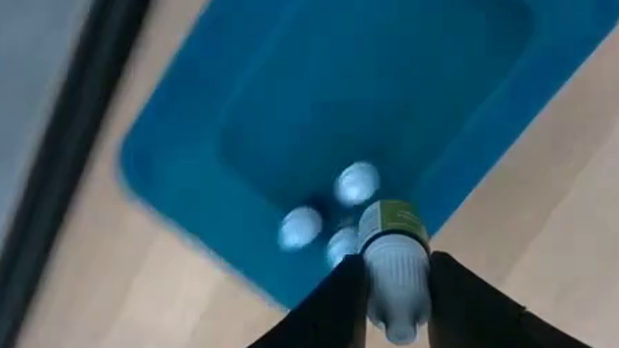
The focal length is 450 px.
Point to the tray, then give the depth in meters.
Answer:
(367,98), 0.239 meters

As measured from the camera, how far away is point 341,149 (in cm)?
24.6

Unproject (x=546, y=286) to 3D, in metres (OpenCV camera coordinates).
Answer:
(0.133, 0.063, 0.233)

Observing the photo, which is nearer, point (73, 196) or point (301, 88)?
point (301, 88)

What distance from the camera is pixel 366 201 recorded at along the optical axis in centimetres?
24.6

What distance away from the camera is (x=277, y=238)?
24.4 centimetres

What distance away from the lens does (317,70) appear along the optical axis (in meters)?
0.242

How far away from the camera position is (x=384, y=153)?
242 mm

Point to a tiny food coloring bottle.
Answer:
[394, 263]

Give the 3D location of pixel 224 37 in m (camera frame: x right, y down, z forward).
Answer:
(-0.040, -0.066, 0.227)

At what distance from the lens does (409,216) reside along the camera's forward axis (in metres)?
0.116

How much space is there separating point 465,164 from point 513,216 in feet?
0.130

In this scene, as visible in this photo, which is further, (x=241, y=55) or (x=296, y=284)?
(x=241, y=55)

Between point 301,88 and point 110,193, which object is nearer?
point 301,88

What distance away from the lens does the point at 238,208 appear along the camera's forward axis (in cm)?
24.8

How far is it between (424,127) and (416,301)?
15.7cm

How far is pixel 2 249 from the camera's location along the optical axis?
11.51 inches

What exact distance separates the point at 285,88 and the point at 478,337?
20.0cm

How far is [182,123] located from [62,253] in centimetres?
13.3
